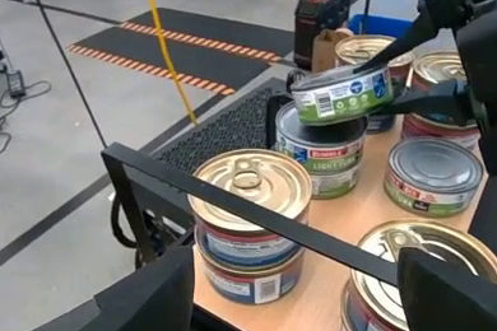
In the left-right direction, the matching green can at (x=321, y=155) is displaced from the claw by 4.5 centimetres right.
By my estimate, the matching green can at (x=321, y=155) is 36.4 centimetres from the camera.
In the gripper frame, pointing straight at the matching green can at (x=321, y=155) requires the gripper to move down.
